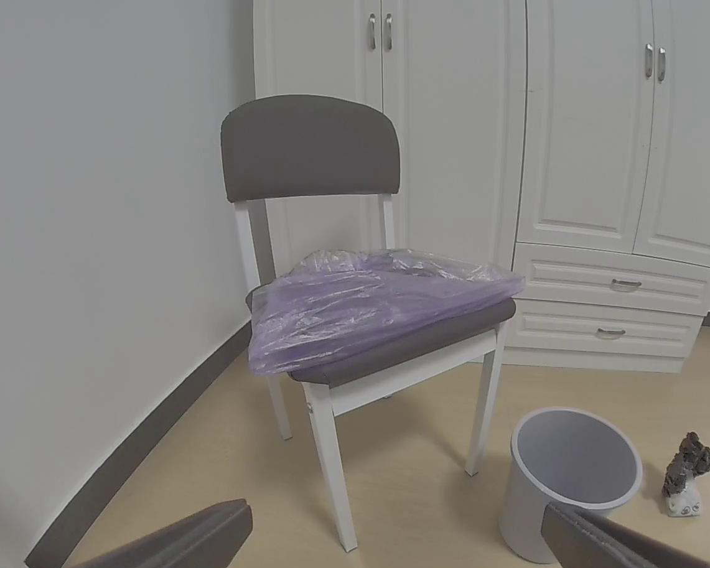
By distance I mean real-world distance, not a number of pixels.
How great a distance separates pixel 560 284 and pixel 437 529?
80.7 centimetres

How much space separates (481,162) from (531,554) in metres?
0.96

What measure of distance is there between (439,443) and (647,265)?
0.88m

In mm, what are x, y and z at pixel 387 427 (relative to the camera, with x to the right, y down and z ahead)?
(85, 386, 814)

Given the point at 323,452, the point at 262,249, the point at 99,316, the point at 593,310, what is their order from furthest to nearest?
the point at 262,249 > the point at 593,310 > the point at 99,316 > the point at 323,452

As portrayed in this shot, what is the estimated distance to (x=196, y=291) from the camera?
1.05 metres

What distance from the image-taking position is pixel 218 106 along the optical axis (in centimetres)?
109.6

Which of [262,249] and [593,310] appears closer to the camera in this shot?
[593,310]

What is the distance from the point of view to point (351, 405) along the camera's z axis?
39.1 cm

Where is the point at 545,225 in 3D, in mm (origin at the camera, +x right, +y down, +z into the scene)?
(558, -194, 872)

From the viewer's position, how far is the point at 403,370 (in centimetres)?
41.8

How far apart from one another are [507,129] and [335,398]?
0.85m

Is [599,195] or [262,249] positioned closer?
[599,195]

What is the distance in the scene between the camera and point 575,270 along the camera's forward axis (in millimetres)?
881

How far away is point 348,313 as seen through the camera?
0.36 metres

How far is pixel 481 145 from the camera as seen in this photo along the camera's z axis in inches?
33.61

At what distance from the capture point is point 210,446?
30.79 inches

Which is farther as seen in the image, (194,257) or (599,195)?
(194,257)

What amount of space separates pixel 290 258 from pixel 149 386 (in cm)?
59.6

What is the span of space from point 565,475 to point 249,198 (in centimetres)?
84.5

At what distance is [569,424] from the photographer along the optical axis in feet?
1.58

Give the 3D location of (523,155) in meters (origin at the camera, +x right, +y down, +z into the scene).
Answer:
(0.461, -0.381, 0.832)

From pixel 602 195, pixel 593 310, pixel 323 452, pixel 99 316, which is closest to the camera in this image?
pixel 323 452
